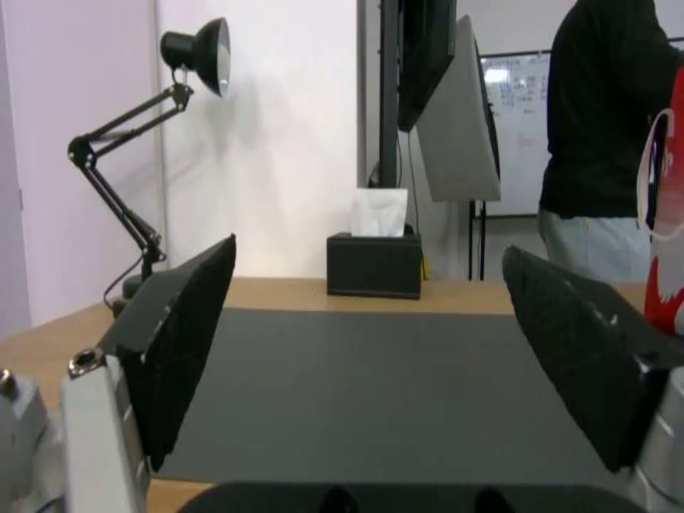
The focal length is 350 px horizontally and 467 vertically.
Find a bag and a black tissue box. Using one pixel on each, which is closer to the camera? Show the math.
Bag: at (666, 166), depth ≈ 47.6 cm
Black tissue box: at (367, 266), depth ≈ 73.1 cm
Depths: 47.6 < 73.1
Closer: bag
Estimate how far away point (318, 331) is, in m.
0.548
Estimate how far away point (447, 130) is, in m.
1.921
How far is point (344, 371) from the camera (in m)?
0.429
